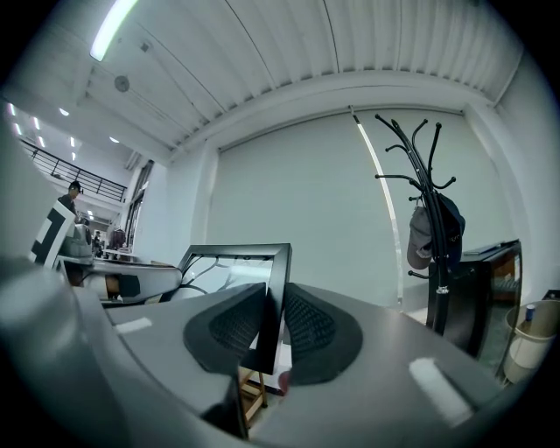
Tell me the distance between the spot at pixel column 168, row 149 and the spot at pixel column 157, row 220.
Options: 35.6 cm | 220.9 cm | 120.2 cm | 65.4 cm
120.2 cm
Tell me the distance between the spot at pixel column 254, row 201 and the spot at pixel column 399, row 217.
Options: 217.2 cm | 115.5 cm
115.5 cm
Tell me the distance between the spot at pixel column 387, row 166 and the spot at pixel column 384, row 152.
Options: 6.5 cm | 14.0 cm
14.0 cm
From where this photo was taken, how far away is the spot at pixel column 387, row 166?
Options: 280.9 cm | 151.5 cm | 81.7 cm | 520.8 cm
81.7 cm
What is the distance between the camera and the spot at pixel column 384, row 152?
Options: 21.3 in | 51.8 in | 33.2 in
33.2 in
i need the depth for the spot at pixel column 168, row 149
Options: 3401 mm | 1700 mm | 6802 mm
1700 mm
